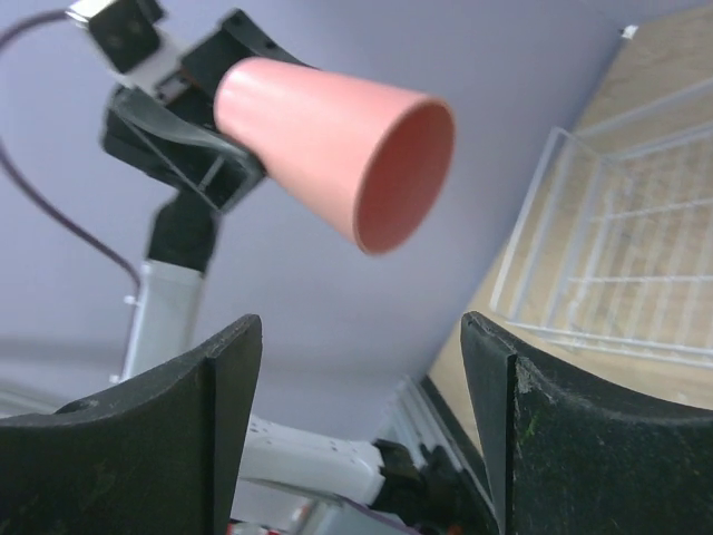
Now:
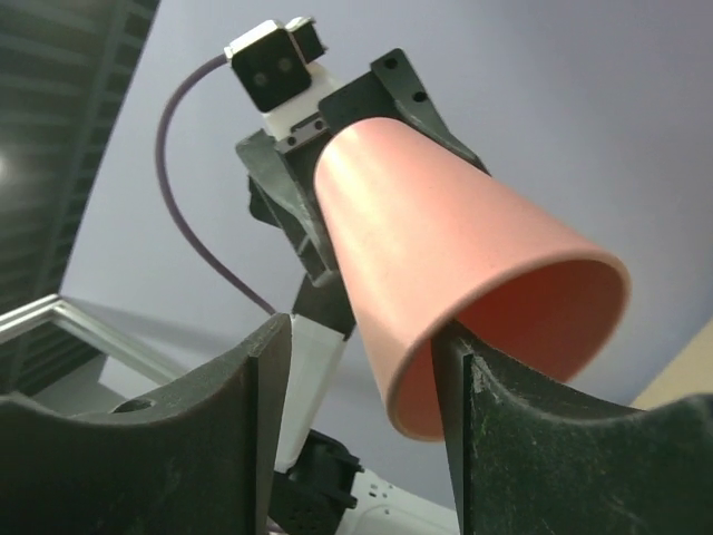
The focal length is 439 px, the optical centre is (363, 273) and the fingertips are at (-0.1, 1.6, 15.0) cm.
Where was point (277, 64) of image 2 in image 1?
[128, 26]
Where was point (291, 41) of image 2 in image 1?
[137, 6]
